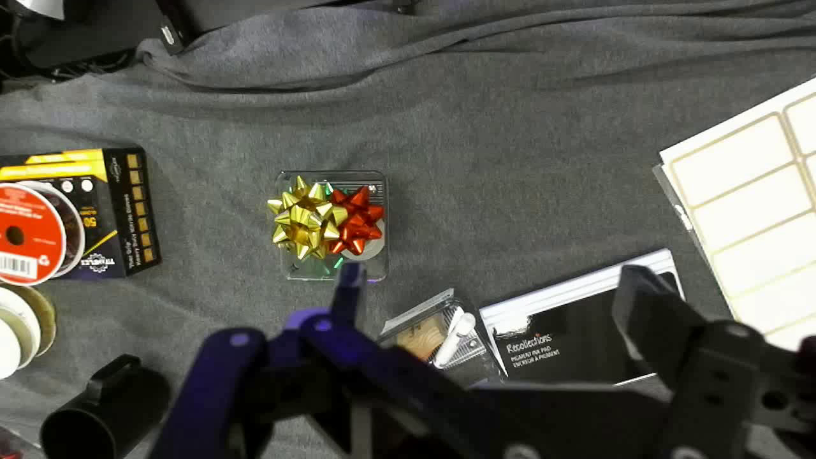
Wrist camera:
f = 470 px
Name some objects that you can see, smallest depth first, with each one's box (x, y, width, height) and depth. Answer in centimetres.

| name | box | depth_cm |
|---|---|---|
| red gift bow | [330, 186, 54, 70] | 43.9 |
| clear plastic container | [377, 288, 125, 100] | 46.8 |
| black ink pigment package | [0, 148, 161, 138] | 47.4 |
| clear plastic container | [275, 170, 115, 112] | 48.3 |
| black ink pigment package | [481, 250, 201, 134] | 48.7 |
| black mug | [40, 354, 130, 105] | 49.8 |

